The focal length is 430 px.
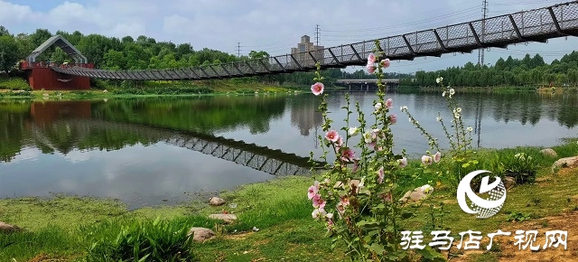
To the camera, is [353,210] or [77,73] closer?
[353,210]

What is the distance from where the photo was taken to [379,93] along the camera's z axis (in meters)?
2.45

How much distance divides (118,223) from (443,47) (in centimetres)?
996

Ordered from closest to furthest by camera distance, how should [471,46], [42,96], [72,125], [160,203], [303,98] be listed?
[160,203]
[471,46]
[72,125]
[42,96]
[303,98]

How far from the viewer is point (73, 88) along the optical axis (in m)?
56.2

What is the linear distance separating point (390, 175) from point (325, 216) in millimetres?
440

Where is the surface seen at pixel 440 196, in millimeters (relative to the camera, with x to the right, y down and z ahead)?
(2220, 961, 6348)

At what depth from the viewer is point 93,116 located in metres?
27.7

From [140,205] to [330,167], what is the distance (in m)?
6.92

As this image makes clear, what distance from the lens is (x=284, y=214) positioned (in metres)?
6.70

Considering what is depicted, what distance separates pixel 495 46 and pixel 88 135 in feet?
53.9

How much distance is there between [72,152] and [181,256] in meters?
12.9

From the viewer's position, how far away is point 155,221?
380 centimetres

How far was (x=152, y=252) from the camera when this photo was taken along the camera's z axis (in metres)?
3.51

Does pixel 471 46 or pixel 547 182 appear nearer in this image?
pixel 547 182

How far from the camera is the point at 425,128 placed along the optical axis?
802 inches

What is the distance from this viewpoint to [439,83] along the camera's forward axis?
5566mm

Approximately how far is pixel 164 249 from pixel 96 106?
3702cm

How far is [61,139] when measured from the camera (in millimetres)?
17656

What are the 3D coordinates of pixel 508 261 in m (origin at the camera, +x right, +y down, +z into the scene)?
(1.66, 0.99, 3.28)

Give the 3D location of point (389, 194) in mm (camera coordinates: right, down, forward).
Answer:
(575, 363, 2469)

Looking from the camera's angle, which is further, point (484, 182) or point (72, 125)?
point (72, 125)

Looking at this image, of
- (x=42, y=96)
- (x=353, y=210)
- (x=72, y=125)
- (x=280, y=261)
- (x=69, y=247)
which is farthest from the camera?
(x=42, y=96)
